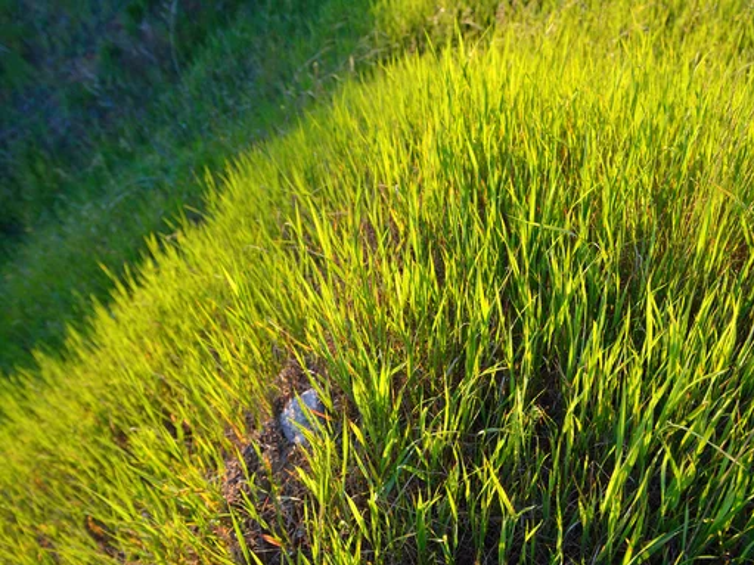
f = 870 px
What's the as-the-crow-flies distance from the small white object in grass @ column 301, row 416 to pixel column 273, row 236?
about 43.9 cm
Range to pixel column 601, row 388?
about 100.2 cm
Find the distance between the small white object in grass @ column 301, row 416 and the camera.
about 123.8 cm
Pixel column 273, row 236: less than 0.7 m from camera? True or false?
false
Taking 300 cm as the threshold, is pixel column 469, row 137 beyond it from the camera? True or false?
false
